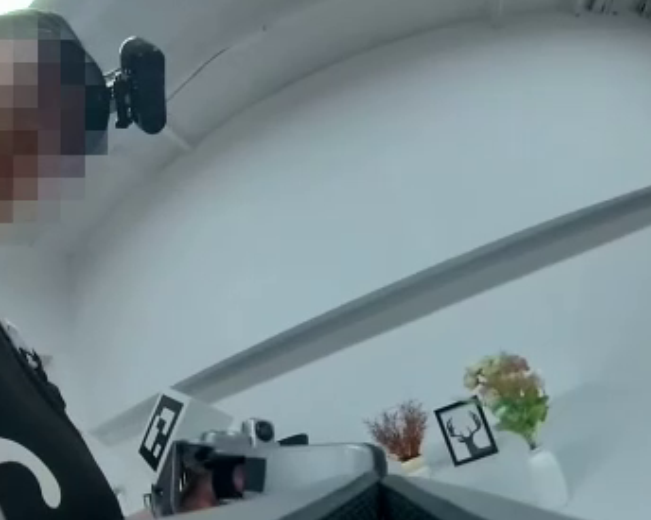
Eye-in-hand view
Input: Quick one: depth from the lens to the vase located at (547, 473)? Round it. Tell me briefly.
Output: Estimated at 1 ft.
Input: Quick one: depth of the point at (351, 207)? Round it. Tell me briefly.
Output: Estimated at 5 ft.
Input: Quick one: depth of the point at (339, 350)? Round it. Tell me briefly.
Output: Estimated at 4 ft.
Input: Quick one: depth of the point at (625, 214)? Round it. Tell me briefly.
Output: Estimated at 3 ft.
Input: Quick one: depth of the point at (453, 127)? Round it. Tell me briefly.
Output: Estimated at 4 ft.
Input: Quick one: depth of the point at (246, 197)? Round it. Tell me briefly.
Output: Estimated at 5 ft.
